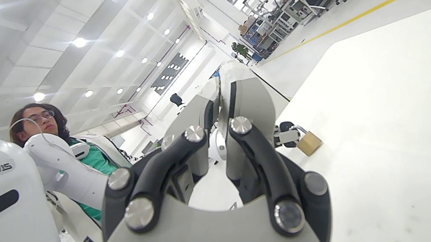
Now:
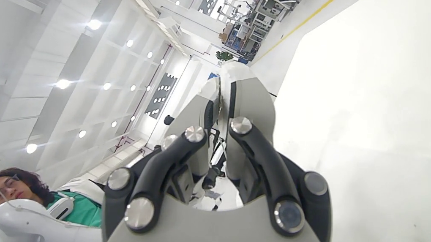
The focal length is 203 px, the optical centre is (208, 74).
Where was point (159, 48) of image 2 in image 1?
[177, 27]
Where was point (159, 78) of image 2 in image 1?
[171, 56]
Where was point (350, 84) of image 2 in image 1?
[377, 97]
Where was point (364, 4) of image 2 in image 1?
[404, 26]
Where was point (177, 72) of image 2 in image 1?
[189, 54]
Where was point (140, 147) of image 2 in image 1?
[140, 118]
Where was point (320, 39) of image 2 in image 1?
[351, 51]
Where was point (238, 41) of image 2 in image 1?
[257, 36]
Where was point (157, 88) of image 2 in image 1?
[167, 66]
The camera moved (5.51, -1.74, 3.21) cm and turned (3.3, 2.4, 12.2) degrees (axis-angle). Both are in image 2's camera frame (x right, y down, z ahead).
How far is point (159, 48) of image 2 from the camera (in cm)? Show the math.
Match in image 1: (177, 27)
Lens distortion: small
With the camera's turn undone = (177, 27) rotated by (-3.3, -2.4, -12.2) degrees = (161, 47)
Disparity in x = 161 - 159 = 2 px, too small to triangulate
Depth ~ 650.8 cm
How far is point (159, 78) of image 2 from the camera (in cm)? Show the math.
Match in image 1: (171, 56)
Lens distortion: small
With the camera's turn undone = (171, 56) rotated by (-3.3, -2.4, -12.2) degrees = (161, 77)
Disparity in x = 161 - 159 = 2 px, too small to triangulate
Depth ~ 659.4 cm
